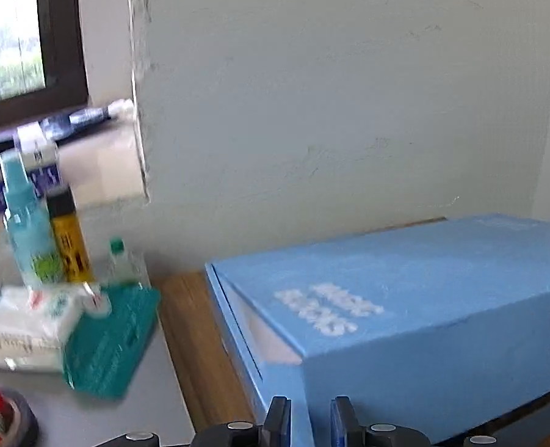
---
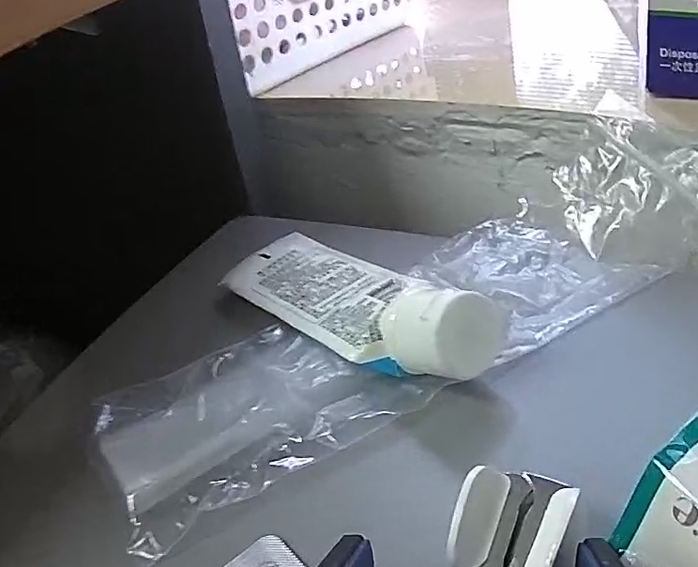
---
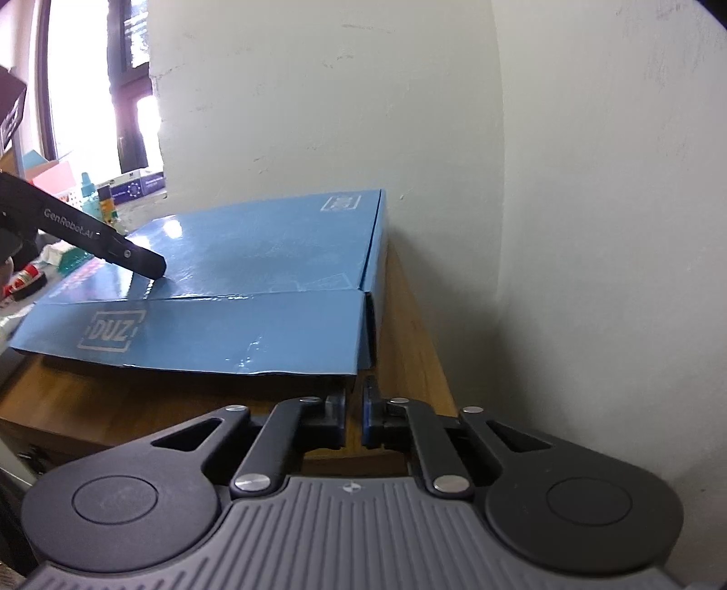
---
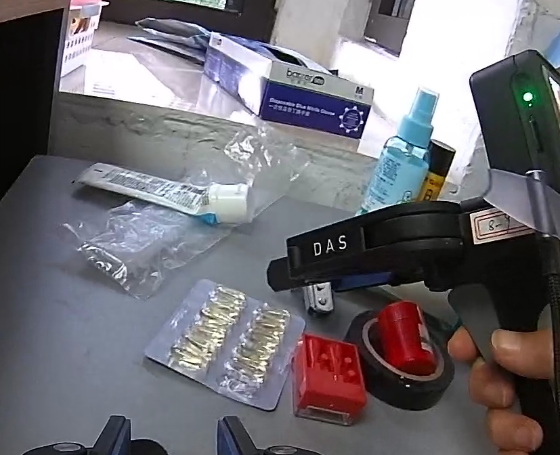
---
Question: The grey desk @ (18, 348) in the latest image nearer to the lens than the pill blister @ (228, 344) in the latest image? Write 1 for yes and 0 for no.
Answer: 1

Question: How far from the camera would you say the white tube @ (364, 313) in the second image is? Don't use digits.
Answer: Ten inches.

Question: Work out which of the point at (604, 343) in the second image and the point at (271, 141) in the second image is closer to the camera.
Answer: The point at (604, 343) in the second image.

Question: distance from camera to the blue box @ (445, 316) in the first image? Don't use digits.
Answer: Seven inches.

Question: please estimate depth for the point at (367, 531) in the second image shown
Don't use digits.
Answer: Seven inches.

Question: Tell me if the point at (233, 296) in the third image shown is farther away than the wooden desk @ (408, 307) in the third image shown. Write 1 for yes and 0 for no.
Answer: 0

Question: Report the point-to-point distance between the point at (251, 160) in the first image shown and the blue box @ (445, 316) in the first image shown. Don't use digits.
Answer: Fourteen inches.

